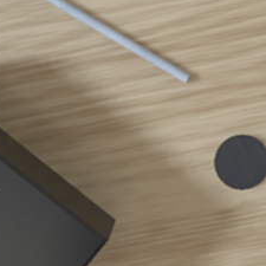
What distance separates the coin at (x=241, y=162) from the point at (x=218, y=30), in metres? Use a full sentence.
The actual distance between the coin at (x=241, y=162) and the point at (x=218, y=30) is close to 0.046 metres.
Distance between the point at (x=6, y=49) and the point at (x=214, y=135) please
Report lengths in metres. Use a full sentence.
A string stretched from the point at (x=6, y=49) to the point at (x=214, y=135) would measure 0.077 metres.
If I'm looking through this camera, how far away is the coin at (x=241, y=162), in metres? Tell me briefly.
The depth of the coin at (x=241, y=162) is 0.208 metres.
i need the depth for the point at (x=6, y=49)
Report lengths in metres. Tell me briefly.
The depth of the point at (x=6, y=49) is 0.212 metres.
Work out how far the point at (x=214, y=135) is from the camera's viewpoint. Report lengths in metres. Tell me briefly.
The point at (x=214, y=135) sits 0.210 metres from the camera.
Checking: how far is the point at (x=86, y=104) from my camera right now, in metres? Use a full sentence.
The photo places the point at (x=86, y=104) at a depth of 0.211 metres.
